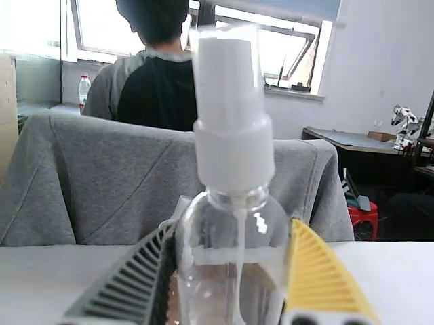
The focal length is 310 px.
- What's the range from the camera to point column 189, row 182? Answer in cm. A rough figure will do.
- 45 centimeters.
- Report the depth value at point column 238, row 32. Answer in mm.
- 77 millimeters.
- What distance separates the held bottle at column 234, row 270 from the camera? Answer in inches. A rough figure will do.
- 4 inches.
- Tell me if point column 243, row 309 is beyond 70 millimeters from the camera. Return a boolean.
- True
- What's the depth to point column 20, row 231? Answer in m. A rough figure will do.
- 0.41 meters.
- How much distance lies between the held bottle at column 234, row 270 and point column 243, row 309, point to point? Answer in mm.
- 15 millimeters.
